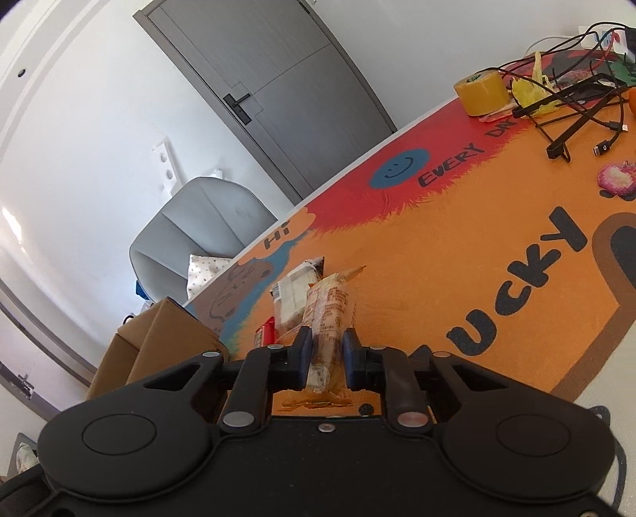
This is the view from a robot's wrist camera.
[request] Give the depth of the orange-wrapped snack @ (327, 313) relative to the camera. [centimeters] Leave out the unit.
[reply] 14.7
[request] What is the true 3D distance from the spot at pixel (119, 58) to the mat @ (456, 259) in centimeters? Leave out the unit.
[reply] 213.5
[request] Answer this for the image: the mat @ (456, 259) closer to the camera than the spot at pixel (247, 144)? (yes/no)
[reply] yes
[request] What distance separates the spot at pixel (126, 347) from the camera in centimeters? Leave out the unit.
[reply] 32.7
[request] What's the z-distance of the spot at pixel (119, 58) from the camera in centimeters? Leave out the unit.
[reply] 118.0
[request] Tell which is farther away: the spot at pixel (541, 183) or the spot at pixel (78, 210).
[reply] spot at pixel (78, 210)
